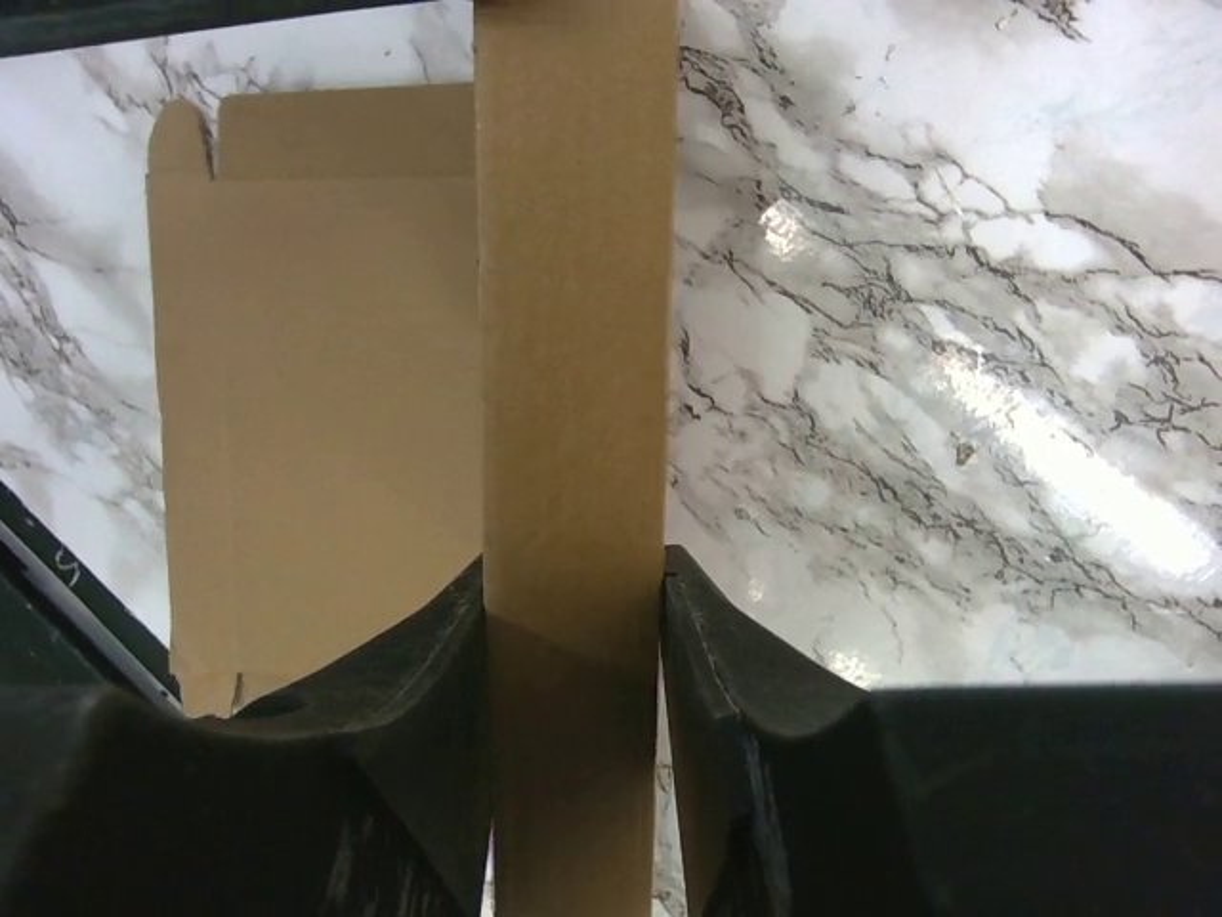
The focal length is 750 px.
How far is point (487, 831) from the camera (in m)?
0.114
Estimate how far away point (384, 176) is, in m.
0.249
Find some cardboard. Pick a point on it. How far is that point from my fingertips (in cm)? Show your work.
Where the fingertips would meet: pixel (585, 561), depth: about 14.9 cm
Cardboard: pixel (575, 75), depth: about 10.3 cm
Forward = object depth - fingertip depth = 10.3 - 14.9 = -4.6 cm
Right of the fingertips: about 0.0 cm
Down from the fingertips: about -7.3 cm
Straight-line distance = sqrt(forward^2 + right^2 + down^2) = sqrt((-4.6)^2 + 0.0^2 + (-7.3)^2) = 8.6 cm
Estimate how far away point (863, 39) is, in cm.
21.3
